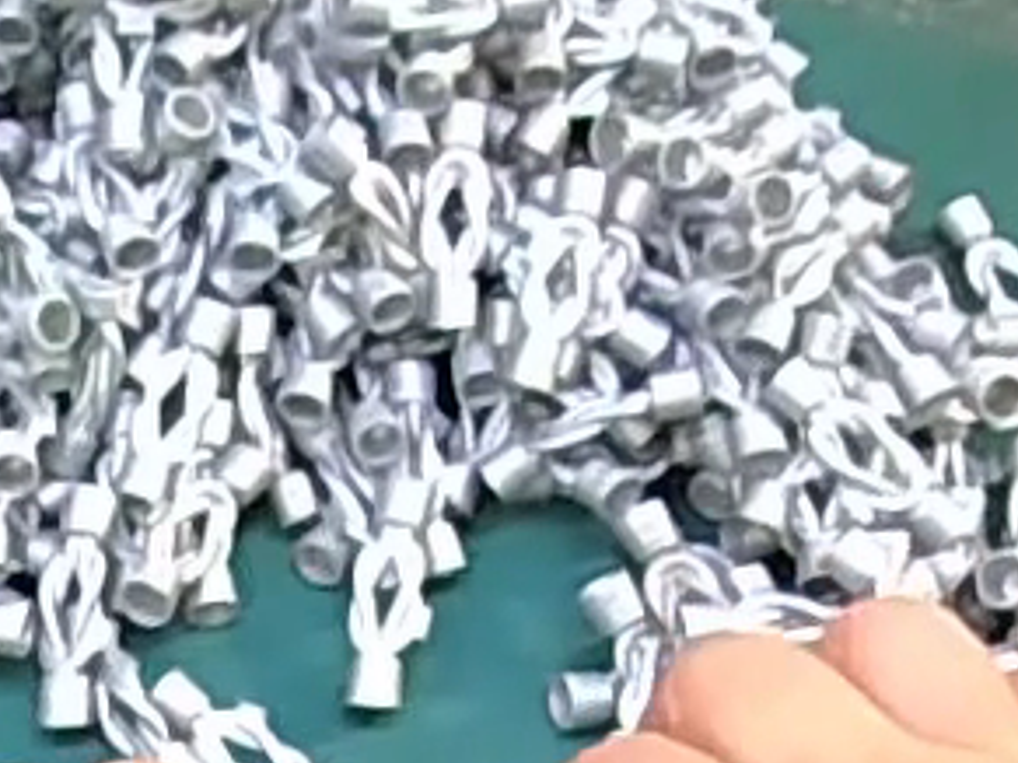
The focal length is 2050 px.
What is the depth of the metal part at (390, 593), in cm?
32.8
